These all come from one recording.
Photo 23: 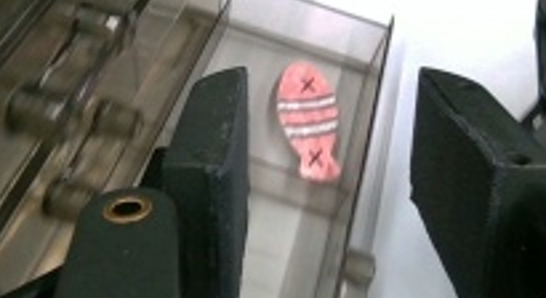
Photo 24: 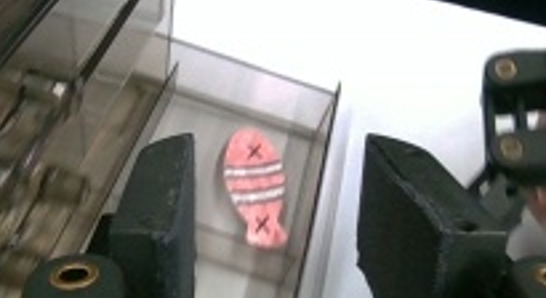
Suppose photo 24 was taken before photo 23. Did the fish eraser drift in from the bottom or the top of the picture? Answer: the bottom
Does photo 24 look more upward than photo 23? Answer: yes
